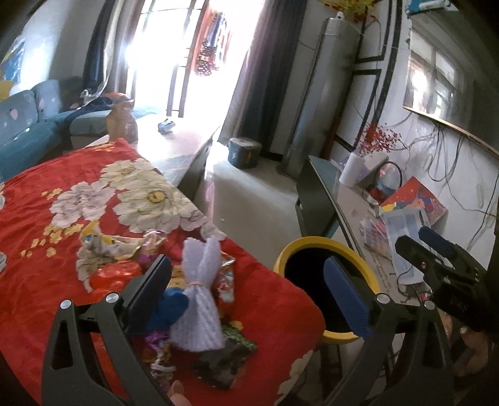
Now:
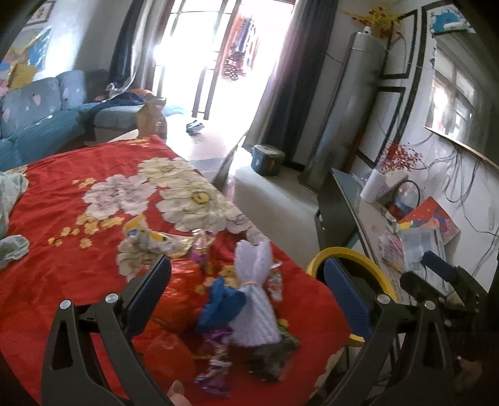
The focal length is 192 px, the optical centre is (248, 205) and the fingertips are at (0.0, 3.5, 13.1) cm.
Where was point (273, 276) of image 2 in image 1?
[224, 275]
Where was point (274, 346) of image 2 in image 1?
[220, 352]
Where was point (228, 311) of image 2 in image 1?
[167, 314]
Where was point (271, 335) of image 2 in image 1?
[212, 341]
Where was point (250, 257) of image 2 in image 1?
[197, 256]
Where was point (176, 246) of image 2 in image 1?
[123, 249]
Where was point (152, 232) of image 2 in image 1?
[104, 236]
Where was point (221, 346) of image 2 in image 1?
[160, 350]
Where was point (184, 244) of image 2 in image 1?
[133, 245]
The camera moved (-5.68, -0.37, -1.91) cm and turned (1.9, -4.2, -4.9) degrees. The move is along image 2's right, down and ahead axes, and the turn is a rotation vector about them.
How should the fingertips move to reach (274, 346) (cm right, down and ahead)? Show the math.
In image 1: (220, 352)
Lens distortion: too large to triangulate
Depth ~ 16.7 cm
Right of the camera ~ 2.9 cm
Down from the camera ~ 15.5 cm
Offset = (right, down, depth) - fingertips = (2.9, 15.5, 16.7) - (0.0, 3.5, 13.1) = (2.9, 12.0, 3.6) cm
Would the fingertips close on that exact spot? no
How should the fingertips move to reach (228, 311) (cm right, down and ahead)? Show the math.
In image 1: (167, 314)
Lens distortion: too large to triangulate
Depth ~ 17.4 cm
Right of the camera ~ -2.0 cm
Down from the camera ~ 10.9 cm
Offset = (right, down, depth) - fingertips = (-2.0, 10.9, 17.4) - (0.0, 3.5, 13.1) = (-2.0, 7.4, 4.3) cm
Would the fingertips close on that exact spot? no
